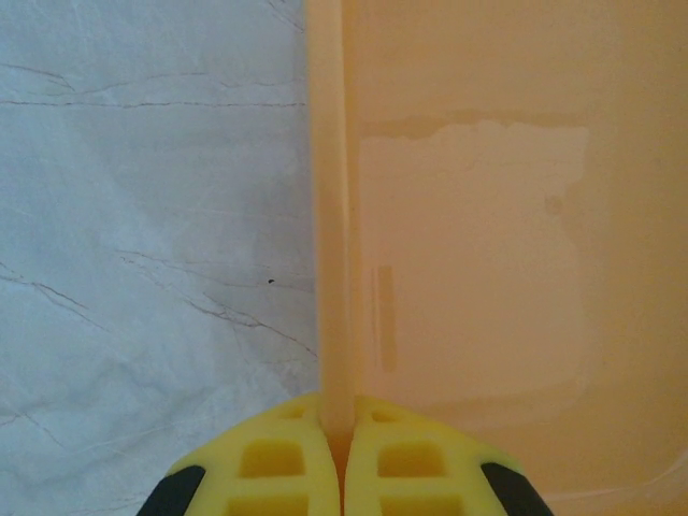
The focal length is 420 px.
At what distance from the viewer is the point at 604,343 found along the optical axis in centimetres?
14.5

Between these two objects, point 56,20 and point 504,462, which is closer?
point 504,462

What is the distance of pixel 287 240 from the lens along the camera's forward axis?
0.439ft

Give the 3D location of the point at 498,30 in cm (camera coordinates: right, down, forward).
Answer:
(4.9, -7.0, 12.8)

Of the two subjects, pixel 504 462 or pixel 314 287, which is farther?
pixel 314 287

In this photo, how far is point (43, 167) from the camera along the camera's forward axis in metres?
0.124

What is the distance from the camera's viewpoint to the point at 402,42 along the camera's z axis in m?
0.126

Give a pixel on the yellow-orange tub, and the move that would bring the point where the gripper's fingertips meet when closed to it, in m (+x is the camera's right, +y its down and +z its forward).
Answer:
(328, 215), offset (-0.002, -0.043, -0.020)

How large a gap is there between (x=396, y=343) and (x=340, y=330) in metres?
0.066

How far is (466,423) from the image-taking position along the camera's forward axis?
14.3cm

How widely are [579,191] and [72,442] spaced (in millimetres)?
184

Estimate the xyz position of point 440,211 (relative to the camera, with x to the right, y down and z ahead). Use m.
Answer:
(0.032, -0.015, 0.133)

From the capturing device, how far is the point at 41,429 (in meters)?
0.133

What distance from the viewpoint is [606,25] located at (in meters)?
0.131

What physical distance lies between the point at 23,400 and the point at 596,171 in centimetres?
19.7

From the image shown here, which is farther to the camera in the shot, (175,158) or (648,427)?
(648,427)

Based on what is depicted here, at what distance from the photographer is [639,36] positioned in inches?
5.21

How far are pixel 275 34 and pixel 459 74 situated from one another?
5.7cm
